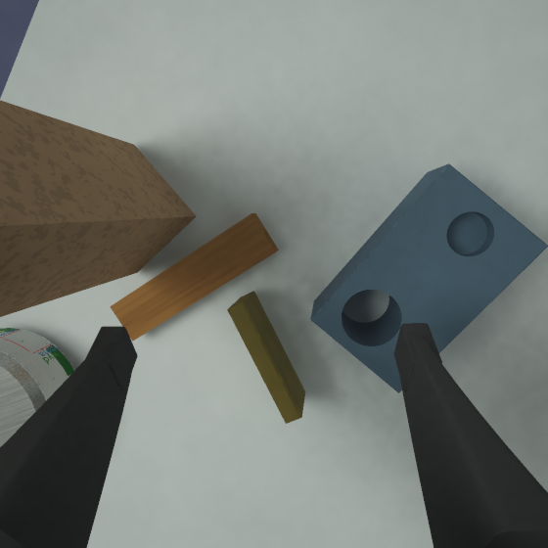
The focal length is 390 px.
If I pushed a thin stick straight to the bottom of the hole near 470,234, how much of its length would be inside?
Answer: Around 0.7 cm.
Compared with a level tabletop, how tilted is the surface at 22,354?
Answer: Around 90°.
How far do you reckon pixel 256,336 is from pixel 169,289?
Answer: Around 5.5 cm.
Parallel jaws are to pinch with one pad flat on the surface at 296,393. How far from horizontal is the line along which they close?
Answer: Around 0°.
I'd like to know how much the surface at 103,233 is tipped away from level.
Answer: Around 90°.
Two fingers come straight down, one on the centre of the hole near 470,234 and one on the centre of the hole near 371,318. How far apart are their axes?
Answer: Around 5.1 cm.
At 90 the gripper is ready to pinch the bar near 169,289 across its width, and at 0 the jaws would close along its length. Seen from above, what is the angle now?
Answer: Around 31°.
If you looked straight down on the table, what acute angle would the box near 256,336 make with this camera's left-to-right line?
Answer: Around 63°.
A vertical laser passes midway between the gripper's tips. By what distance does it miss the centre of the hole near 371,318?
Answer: Around 3.9 cm.
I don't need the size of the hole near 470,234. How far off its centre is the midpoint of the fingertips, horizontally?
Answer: Around 8.3 cm.
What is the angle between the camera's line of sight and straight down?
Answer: Around 13°.
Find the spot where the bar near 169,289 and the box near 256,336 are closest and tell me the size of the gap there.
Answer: Around 1.1 cm.
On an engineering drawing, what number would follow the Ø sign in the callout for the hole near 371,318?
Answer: Around 2.5 cm.
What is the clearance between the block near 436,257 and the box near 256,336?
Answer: Around 2.6 cm.
